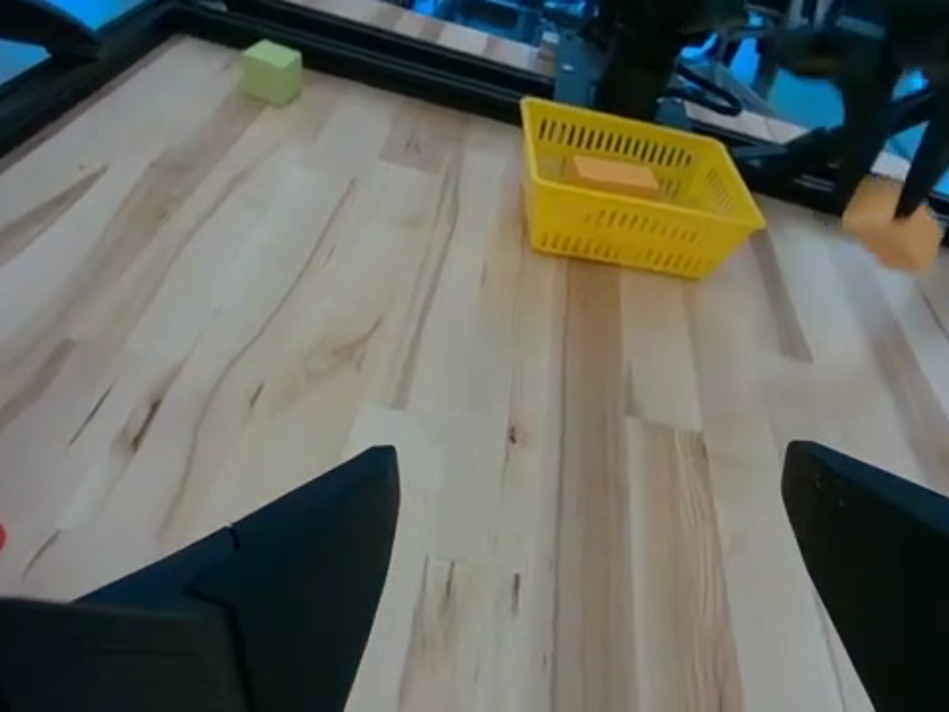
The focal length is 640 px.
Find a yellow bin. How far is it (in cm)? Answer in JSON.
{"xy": [641, 208], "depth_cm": 38.7}
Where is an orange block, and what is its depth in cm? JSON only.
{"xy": [906, 234], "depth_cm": 37.6}
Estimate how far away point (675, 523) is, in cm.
29.6
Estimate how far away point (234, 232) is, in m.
0.35
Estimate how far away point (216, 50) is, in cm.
48.8
